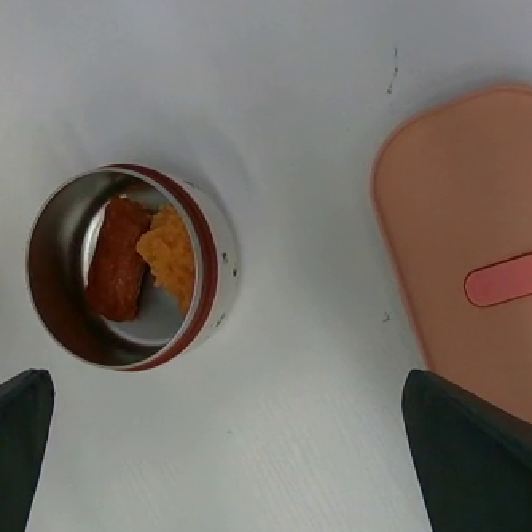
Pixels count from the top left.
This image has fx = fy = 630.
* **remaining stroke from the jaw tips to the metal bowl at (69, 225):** 19.7 cm
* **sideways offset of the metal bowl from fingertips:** Left by 9.5 cm
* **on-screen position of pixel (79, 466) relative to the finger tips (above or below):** Below
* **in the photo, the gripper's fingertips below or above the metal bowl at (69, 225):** Below
